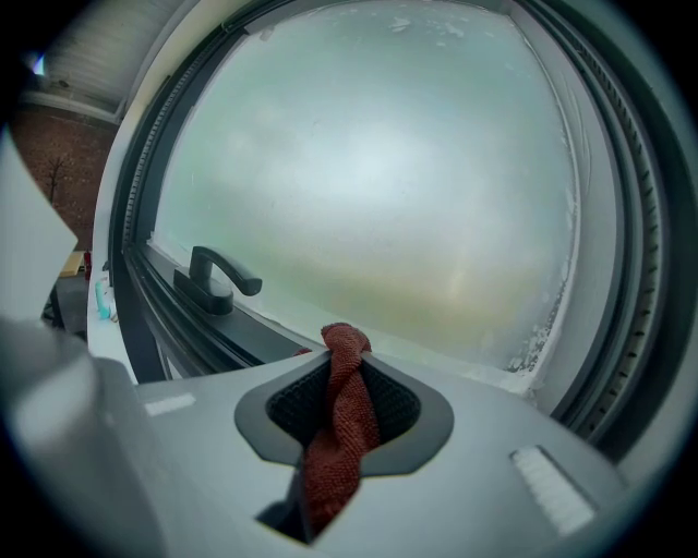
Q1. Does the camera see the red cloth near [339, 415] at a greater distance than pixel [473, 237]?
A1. No

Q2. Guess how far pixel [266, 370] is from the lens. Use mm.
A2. Roughly 69 mm

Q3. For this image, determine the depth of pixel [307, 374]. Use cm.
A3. Roughly 7.1 cm

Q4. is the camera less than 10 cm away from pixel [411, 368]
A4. Yes

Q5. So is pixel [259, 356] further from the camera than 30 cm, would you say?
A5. No

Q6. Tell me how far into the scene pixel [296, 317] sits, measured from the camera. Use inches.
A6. Roughly 6.1 in

